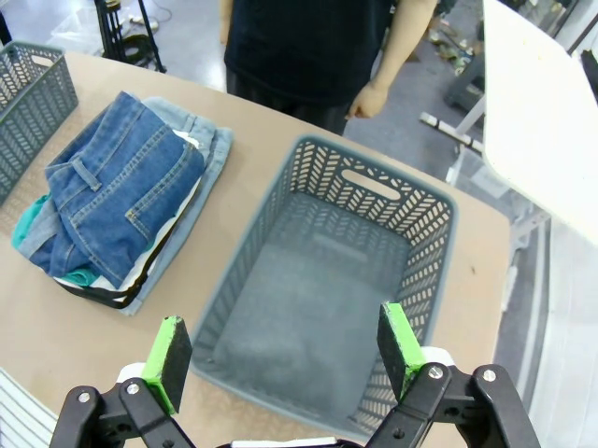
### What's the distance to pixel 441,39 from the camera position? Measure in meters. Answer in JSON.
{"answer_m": 2.33}

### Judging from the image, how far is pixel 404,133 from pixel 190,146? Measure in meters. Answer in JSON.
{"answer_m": 1.62}

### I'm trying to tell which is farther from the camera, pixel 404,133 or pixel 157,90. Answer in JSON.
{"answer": "pixel 404,133"}

